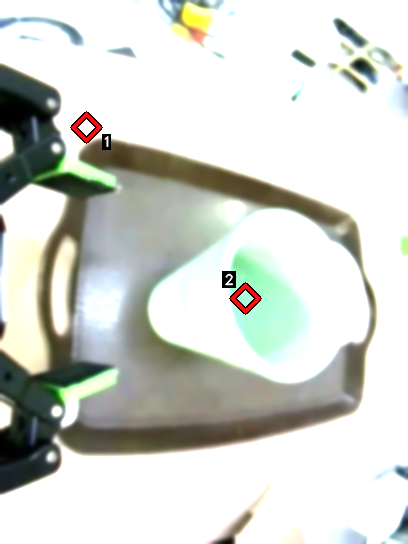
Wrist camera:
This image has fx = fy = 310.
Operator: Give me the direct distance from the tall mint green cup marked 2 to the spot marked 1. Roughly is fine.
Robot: 24 cm.
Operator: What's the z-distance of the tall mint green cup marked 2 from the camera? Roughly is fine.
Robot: 25 cm.
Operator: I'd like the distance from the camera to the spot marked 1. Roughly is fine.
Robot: 29 cm.
